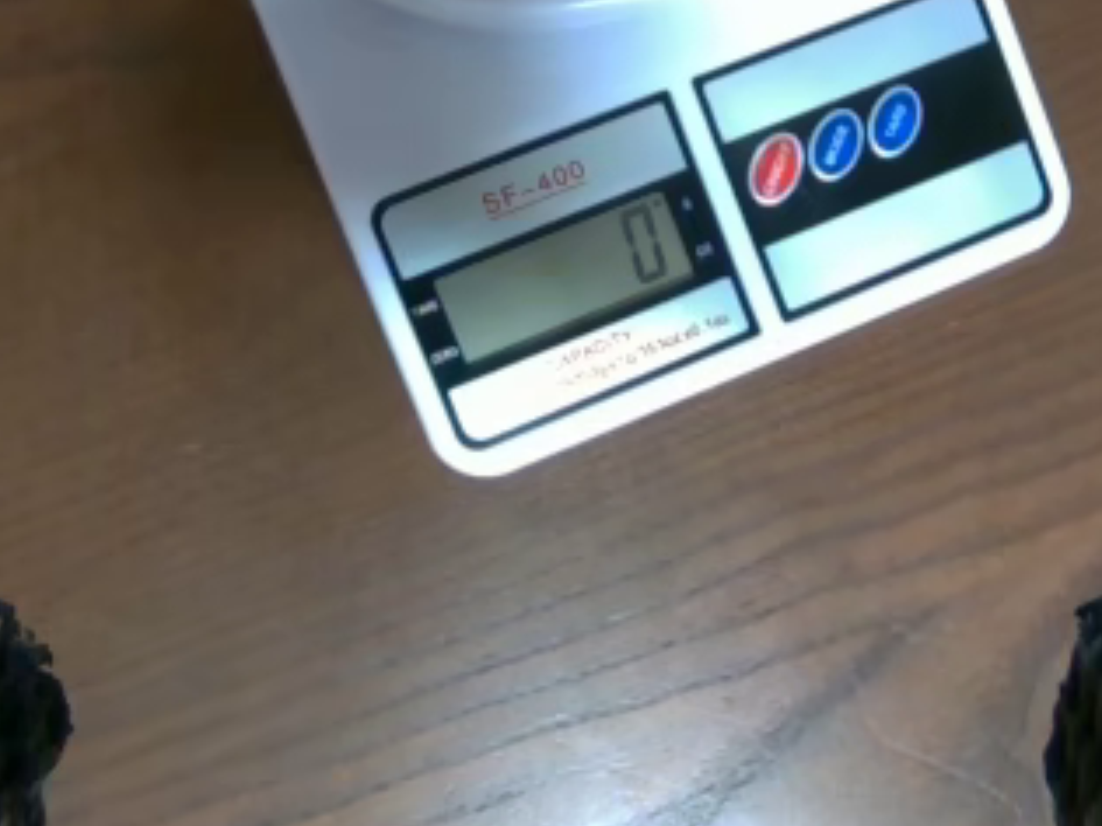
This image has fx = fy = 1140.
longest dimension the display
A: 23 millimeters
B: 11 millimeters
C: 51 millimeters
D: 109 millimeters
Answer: C
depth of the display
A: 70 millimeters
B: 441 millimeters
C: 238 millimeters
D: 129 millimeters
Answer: C
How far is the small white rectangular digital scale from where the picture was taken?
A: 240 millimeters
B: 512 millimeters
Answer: A
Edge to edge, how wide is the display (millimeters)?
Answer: 19 millimeters
